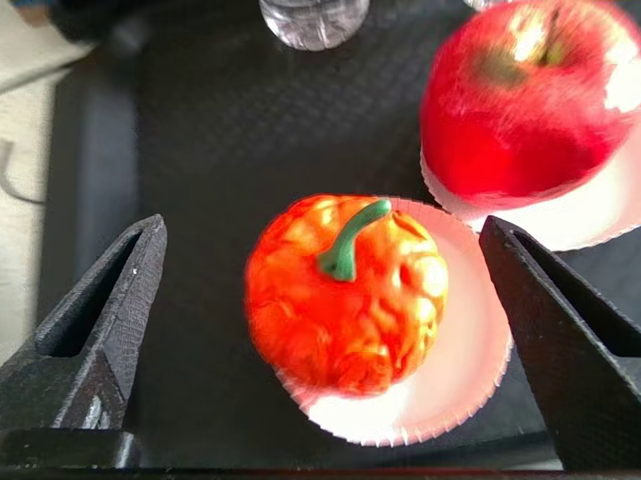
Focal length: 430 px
- If I'm looking through this camera, how far away is the green stem at <342, 256>? Round it.
- 14 centimetres.
- Would the spot at pixel <495, 87> be farther from the viewpoint than the spot at pixel <172, 23>? Reply YES or NO.
- NO
- How much is the distance from the green stem at <342, 256> to the spot at pixel <406, 314>? Round it.
- ~3 centimetres
- If I'm looking through this camera, how far away is the red apple at <521, 107>? Round it.
- Its depth is about 15 centimetres.
- If you measured from the camera, how much farther would the spot at pixel <634, 56> be than the spot at pixel <529, 301>? Round it.
- Close to 5 centimetres.
